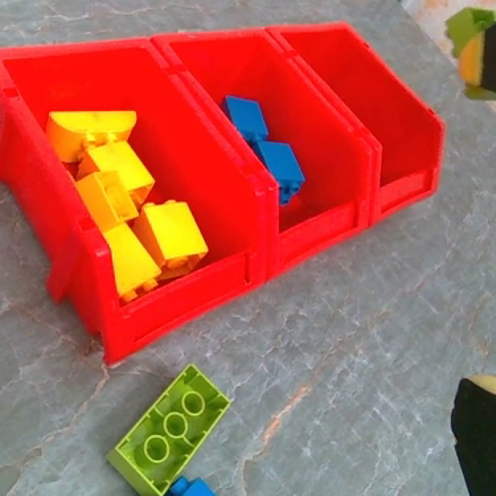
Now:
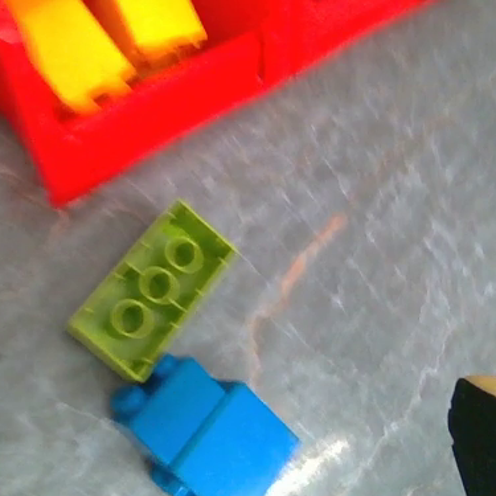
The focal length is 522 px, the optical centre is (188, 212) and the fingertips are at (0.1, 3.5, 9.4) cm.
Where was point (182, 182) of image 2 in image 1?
[190, 354]
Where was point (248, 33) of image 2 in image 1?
[237, 252]
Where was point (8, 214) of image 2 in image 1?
[69, 371]
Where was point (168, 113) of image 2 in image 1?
[185, 302]
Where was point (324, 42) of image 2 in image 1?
[290, 258]
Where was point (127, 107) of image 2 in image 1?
[160, 297]
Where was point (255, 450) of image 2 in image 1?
out of view
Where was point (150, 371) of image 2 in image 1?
[169, 490]
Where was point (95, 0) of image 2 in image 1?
[138, 228]
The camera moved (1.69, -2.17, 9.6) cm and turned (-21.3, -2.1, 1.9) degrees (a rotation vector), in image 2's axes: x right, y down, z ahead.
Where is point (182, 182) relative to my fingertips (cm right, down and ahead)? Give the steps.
Match in image 1: (190, 354)
Lens distortion: small
With the camera's turn undone = (190, 354) rotated by (21.3, 2.1, -1.9) degrees = (210, 156)
Disparity in x = 210 − 182 = 28 px
Pixels from centre = 210 − 188 = 22 px
Depth = (focal length × move right − pixels from centre × move ahead) ÷ disparity = (522 × 1.69 − 22 × 9.6) ÷ 28 = (882.18 − 211.2) ÷ 28 = 670.98 ÷ 28 = 24.0 cm
Right of the camera = (x − centre x) × depth ÷ focal length = (182 − 188) × 24.0 ÷ 522 = -0.3 cm
Down from the camera = (y − centre y) × depth ÷ focal length = (182 − 212) × 24.0 ÷ 522 = -1.4 cm
From the fingertips = (right, down, depth) − fingertips = (-0.3, -1.4, 24.0) − (0.1, 3.5, 9.4) = (-0.4, -4.9, 14.6) cm
Would the fingertips close on that exact spot? no
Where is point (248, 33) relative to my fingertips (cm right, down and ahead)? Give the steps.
Match in image 1: (237, 252)
Lens distortion: small, but the point shifts too little to triangulate reliably
Depth by eye ≈ 21.5 cm
Right of the camera = (x − centre x) × depth ÷ focal length = (248 − 188) × 21.5 ÷ 522 = 2.5 cm
Down from the camera = (y − centre y) × depth ÷ focal length = (33 − 212) × 21.5 ÷ 522 = -7.4 cm
From the fingertips = (right, down, depth) − fingertips = (2.5, -7.4, 21.5) − (0.1, 3.5, 9.4) = (2.4, -10.9, 12.1) cm
Would the fingertips close on that exact spot? no
